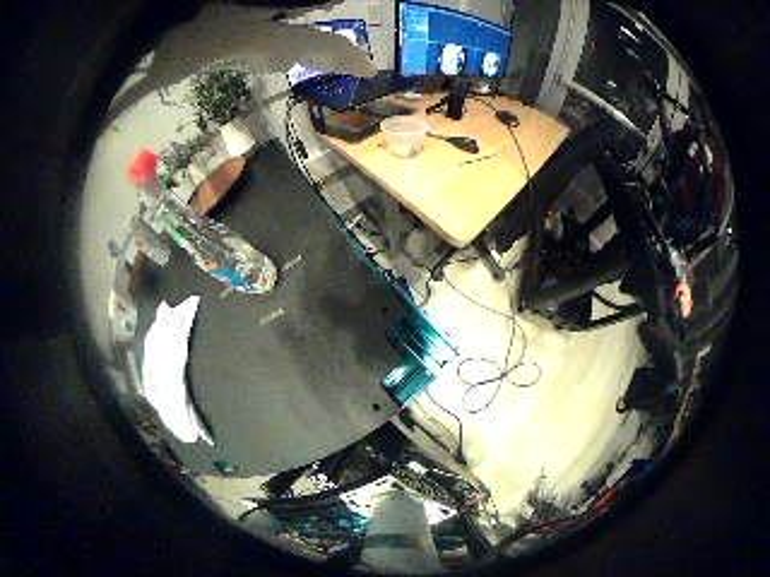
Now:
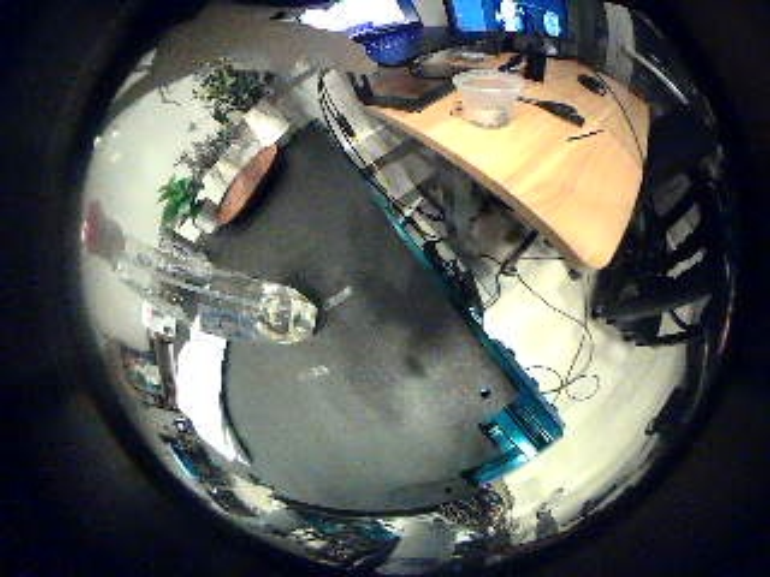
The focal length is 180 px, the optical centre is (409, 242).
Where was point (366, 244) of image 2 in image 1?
[313, 228]
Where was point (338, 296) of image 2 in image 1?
[292, 261]
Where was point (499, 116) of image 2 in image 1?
[410, 150]
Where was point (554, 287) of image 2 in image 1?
[480, 288]
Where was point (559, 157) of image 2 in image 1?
[451, 175]
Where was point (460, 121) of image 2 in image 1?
[384, 152]
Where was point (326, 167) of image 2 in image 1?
[285, 179]
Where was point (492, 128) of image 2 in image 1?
[405, 158]
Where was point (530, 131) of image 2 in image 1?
[434, 158]
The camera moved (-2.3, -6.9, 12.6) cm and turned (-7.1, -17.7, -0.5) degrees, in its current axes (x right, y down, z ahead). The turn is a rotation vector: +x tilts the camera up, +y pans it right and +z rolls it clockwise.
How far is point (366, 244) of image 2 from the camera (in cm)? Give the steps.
Same point in image 1: (313, 228)
Lens distortion: small
Corrected for the turn = (313, 228) rotated by (7.1, 17.7, 0.5) degrees = (375, 207)
Parallax in y = 207 − 244 = -37 px
Pixels from centre = 207 − 242 = -35 px
Depth = (focal length × move down − pixels from centre × move ahead) ÷ parallax = (180 × (-6.9) − (-35) × 12.6) ÷ (-37) = (-1242 − (-441)) ÷ (-37) = -801 ÷ (-37) = 21.6 cm
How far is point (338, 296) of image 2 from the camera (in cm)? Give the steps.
Same point in image 1: (292, 261)
Lens distortion: too large to triangulate
Estimated depth ≈ 19.2 cm
